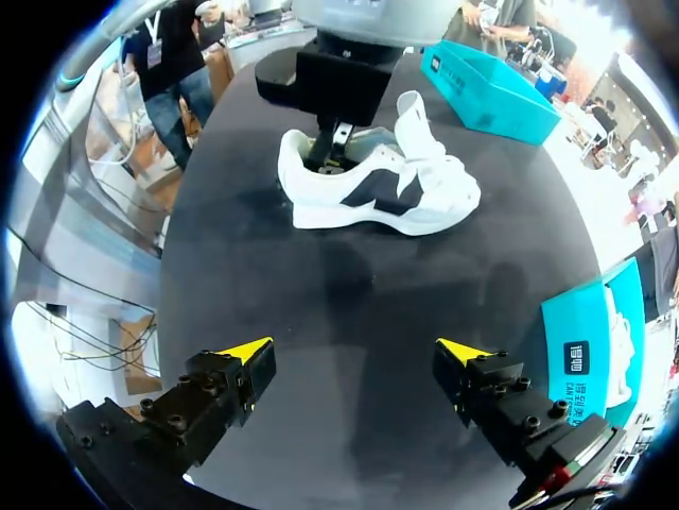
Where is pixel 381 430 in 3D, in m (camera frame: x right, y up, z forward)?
(0.034, -0.217, 0.225)

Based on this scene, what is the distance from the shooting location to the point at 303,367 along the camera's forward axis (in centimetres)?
25.0

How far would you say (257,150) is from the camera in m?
0.363

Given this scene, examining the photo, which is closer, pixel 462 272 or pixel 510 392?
pixel 510 392

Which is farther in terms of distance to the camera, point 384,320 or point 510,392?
point 384,320

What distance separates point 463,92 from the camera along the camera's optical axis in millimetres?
373

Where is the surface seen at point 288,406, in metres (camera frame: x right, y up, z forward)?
(-0.085, -0.184, 0.232)

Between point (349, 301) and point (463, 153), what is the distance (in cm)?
36.7

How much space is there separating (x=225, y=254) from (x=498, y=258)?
1.389 feet

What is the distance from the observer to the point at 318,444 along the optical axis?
21.5 cm

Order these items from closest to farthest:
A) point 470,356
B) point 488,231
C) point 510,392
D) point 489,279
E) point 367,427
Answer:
point 510,392 → point 470,356 → point 367,427 → point 489,279 → point 488,231

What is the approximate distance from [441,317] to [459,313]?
0.094 feet

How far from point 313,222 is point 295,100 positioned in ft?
0.559

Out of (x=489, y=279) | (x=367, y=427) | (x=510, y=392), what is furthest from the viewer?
(x=489, y=279)

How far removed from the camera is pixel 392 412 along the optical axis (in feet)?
0.767

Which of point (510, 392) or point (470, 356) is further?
point (470, 356)

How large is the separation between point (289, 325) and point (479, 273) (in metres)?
0.278

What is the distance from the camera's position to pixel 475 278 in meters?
0.295

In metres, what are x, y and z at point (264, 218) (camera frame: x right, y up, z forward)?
(-0.136, 0.065, 0.314)

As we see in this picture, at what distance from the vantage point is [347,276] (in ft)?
0.951

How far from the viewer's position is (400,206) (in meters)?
0.261

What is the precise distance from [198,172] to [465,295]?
0.527m

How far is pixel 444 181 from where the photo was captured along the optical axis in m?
0.256
